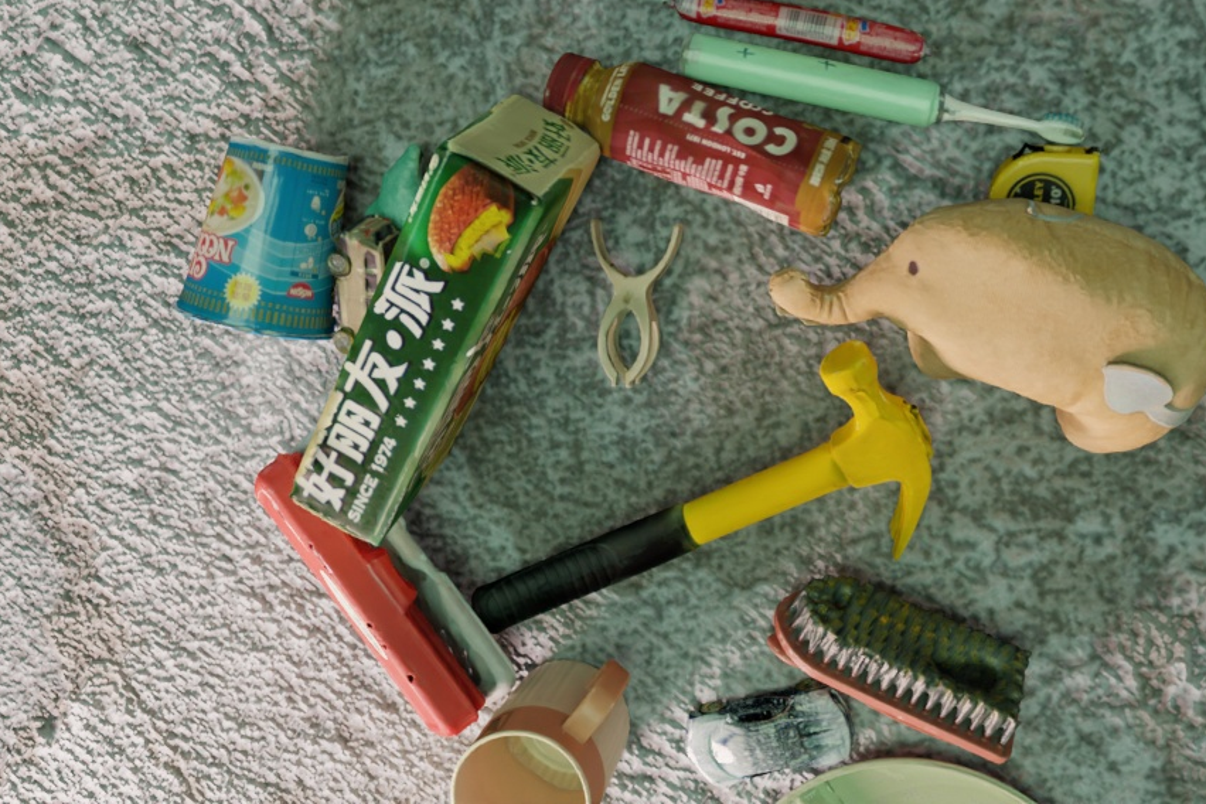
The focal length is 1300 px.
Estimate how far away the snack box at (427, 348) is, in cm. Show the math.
Opposite edges: (541, 107), (328, 524)
Actual span across the line of sight ~ 25.9 cm
Span in pixels = sqrt((541 - 328)**2 + (524 - 107)**2) = 468 px
Distance = focal length * actual span / span in pixels = 1300 * 25.9 / 468 = 71.9 cm
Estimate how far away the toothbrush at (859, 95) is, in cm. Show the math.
Opposite edges: (682, 54), (1083, 136)
Actual span across the line of sight ~ 22.5 cm
Span in pixels = sqrt((1083 - 682)**2 + (136 - 54)**2) = 409 px
Distance = focal length * actual span / span in pixels = 1300 * 22.5 / 409 = 71.5 cm
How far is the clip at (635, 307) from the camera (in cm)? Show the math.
Opposite edges: (682, 225), (615, 385)
Actual span across the line of sight ~ 10.2 cm
Span in pixels = sqrt((682 - 615)**2 + (385 - 225)**2) = 173 px
Distance = focal length * actual span / span in pixels = 1300 * 10.2 / 173 = 76.6 cm
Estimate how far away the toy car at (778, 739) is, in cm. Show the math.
Opposite edges: (686, 754), (849, 717)
Actual span across the line of sight ~ 10.0 cm
Span in pixels = sqrt((849 - 686)**2 + (754 - 717)**2) = 167 px
Distance = focal length * actual span / span in pixels = 1300 * 10.0 / 167 = 77.8 cm
